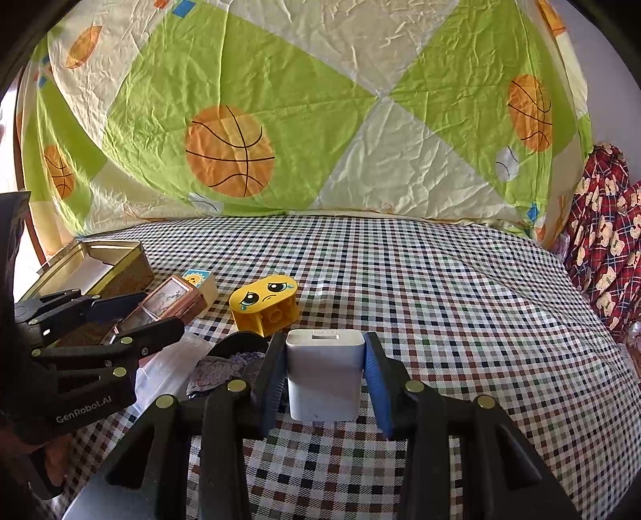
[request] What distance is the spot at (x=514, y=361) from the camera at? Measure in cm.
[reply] 16.5
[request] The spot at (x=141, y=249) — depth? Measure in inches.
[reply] 9.6
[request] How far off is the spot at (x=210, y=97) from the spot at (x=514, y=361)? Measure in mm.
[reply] 509
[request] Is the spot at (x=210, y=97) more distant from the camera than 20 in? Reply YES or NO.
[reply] NO
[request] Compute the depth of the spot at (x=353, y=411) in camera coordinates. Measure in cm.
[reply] 11.3
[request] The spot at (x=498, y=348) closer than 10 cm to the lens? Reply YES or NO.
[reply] NO
